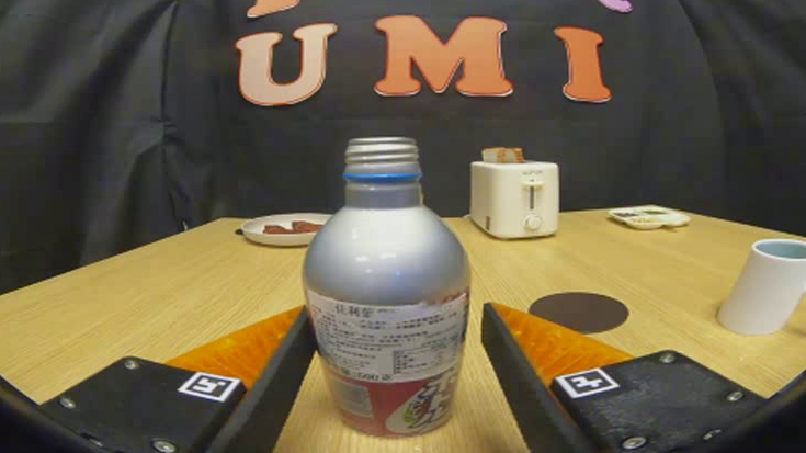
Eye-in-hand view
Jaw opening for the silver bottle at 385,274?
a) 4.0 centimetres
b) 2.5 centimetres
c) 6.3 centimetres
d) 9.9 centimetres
c
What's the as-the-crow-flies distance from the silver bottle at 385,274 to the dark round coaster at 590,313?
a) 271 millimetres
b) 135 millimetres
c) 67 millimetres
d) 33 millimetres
a
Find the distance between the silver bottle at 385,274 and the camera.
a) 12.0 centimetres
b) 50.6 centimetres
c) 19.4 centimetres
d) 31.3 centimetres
a
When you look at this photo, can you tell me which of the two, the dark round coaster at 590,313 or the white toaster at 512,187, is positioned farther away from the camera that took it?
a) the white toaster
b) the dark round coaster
a
